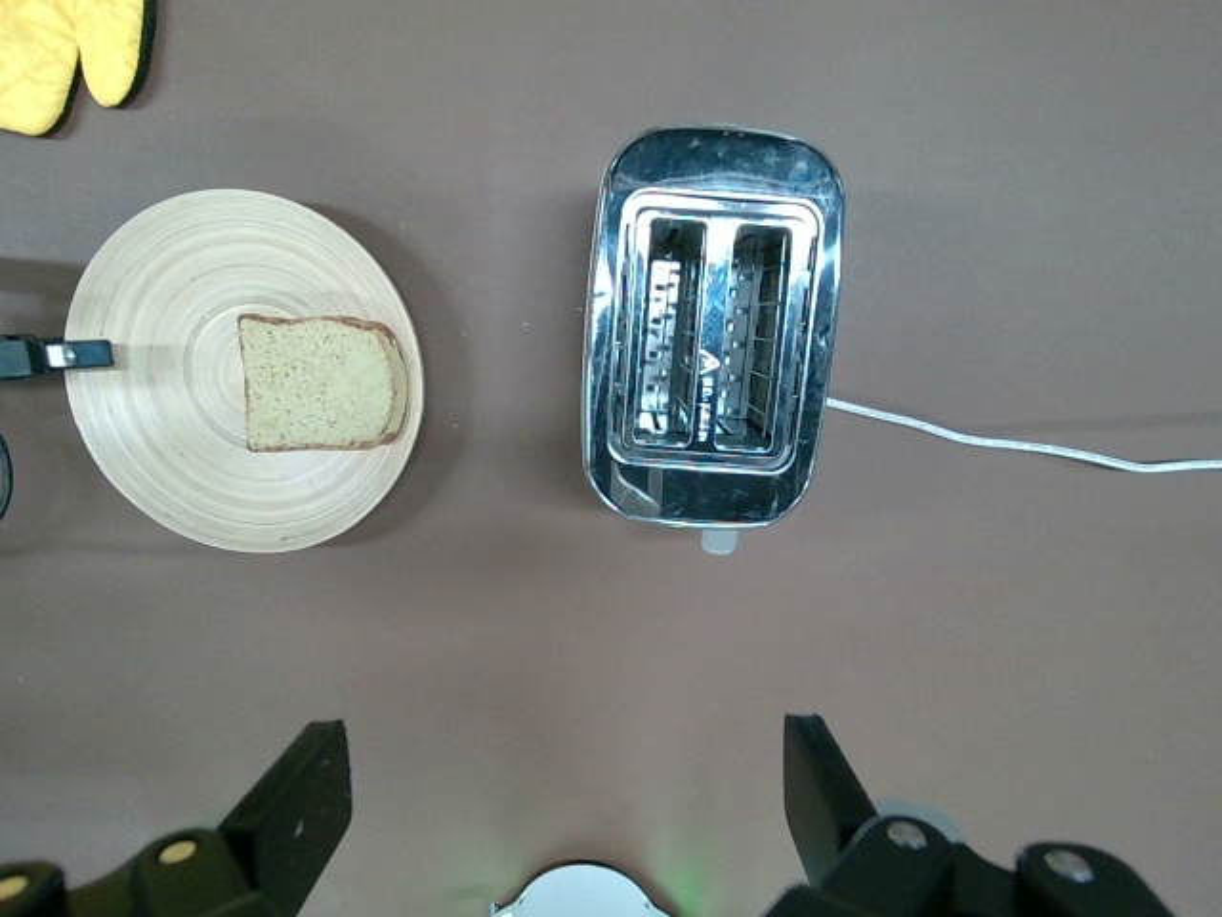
Q1. To pick up the toaster at (716,325), how wide is it across? Give it in meters. Format: JSON
A1. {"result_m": 0.155}

Q2. Next: overall length of the toaster at (716,325). Give it in meters. Format: JSON
A2. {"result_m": 0.245}

